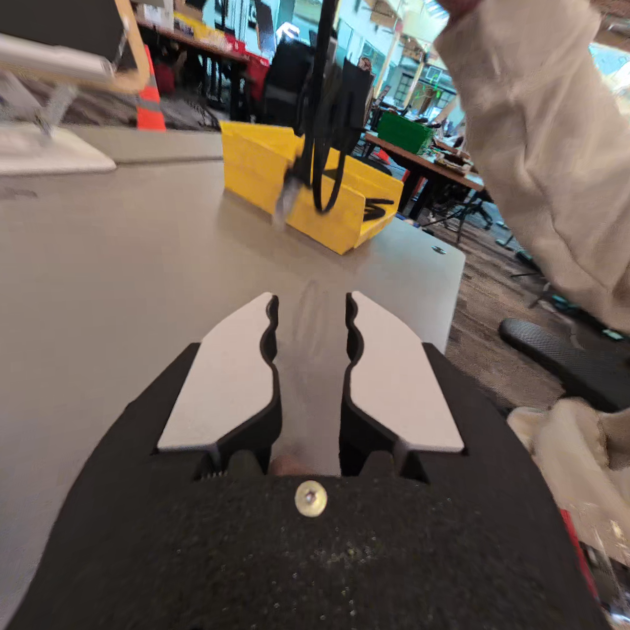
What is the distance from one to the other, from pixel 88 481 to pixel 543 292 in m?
3.333

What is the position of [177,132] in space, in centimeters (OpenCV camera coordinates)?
(-33.9, -45.2, 65.3)

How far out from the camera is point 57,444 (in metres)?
0.157

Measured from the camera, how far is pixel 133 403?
0.071 metres

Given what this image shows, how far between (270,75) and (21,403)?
312.3cm

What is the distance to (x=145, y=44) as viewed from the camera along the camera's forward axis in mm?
2083

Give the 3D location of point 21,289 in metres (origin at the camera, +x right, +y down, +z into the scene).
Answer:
(-0.247, -0.021, 0.222)

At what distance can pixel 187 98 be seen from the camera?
13.300 feet

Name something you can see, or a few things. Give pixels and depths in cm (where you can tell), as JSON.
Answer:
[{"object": "yellow bin", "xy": [306, 191]}, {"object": "grey desk", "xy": [136, 272], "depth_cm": 27.6}, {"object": "orange cone", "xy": [150, 105], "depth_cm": 155.0}]

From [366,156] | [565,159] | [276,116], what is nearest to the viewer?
[565,159]

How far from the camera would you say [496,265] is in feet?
9.288

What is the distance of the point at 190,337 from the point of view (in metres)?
0.240

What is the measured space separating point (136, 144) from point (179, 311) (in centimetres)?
48.0

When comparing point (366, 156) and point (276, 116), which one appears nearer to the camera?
point (366, 156)

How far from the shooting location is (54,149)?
0.400 metres

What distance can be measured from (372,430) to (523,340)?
0.438 metres

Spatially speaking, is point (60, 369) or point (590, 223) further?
point (590, 223)

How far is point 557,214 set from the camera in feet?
0.870
